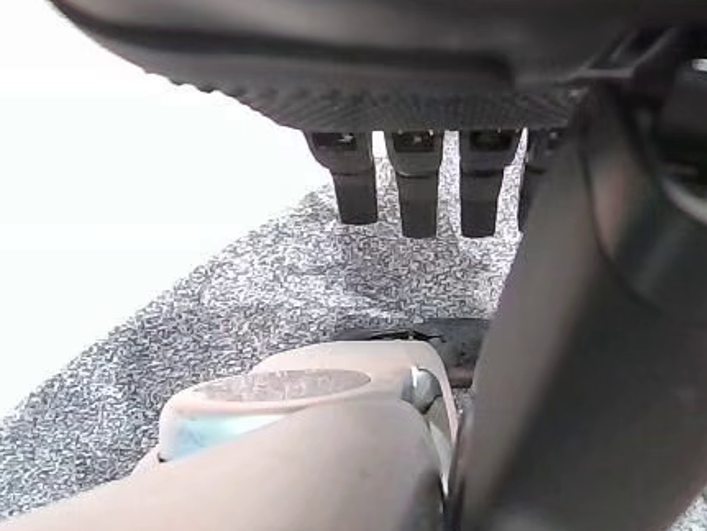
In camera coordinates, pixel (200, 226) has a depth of 50.3 cm.
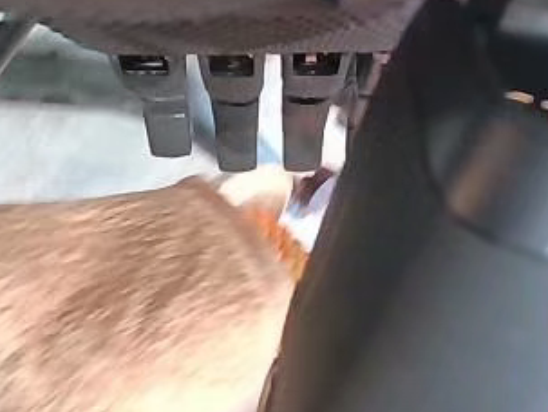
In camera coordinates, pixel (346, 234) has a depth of 6.7 cm.
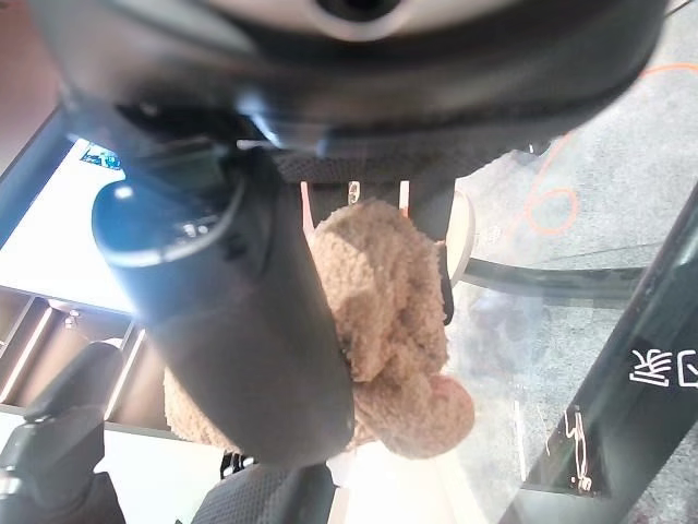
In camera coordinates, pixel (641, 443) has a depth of 21.9 cm.
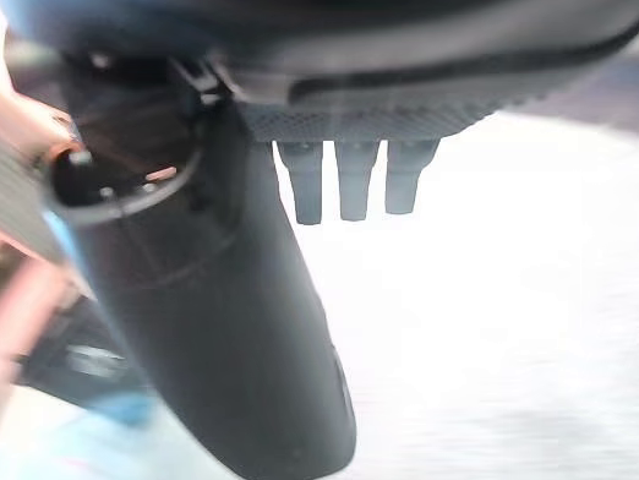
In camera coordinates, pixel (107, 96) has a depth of 5.2 cm.
